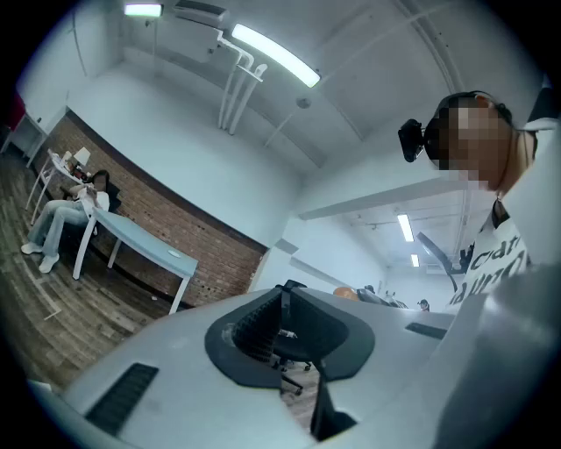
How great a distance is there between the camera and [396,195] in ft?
3.608

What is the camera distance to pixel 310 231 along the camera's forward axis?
8.882ft

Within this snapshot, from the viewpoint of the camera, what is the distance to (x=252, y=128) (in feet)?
6.900

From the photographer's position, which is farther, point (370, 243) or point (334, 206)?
point (370, 243)

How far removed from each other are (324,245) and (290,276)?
3.391 ft

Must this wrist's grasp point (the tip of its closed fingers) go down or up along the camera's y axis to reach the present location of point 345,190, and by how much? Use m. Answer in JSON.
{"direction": "up", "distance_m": 0.489}

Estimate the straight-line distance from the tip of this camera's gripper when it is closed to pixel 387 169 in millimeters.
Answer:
1698

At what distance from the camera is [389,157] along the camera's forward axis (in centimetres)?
121.1

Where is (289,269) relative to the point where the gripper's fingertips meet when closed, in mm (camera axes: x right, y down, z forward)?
(113, 829, 2366)

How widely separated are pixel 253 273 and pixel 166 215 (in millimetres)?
1627

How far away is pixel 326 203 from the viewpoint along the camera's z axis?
1825 mm

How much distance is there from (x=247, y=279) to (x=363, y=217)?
117.55 inches

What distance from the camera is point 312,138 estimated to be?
2129 millimetres

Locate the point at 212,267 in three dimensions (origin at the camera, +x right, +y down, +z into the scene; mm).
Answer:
(-1071, 651, 1814)

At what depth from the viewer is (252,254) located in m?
2.184

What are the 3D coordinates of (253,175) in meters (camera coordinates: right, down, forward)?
(-0.513, -0.836, 2.186)

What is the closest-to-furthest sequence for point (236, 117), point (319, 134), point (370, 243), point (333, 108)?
point (333, 108)
point (236, 117)
point (319, 134)
point (370, 243)

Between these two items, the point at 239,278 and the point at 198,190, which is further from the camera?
the point at 239,278

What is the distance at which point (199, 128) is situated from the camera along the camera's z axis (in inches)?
67.27

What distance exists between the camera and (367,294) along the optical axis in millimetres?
241

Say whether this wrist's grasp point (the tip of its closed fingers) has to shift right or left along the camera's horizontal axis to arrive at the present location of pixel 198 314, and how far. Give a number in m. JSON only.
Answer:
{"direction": "left", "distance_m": 0.056}

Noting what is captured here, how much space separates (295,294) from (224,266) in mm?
2127

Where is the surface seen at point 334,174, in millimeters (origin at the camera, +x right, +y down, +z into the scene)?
(821, -807, 1985)

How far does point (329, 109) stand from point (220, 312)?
7.838ft

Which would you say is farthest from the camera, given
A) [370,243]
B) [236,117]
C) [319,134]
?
[370,243]

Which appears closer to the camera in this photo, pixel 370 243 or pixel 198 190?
pixel 198 190

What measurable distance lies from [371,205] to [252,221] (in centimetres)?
170.8
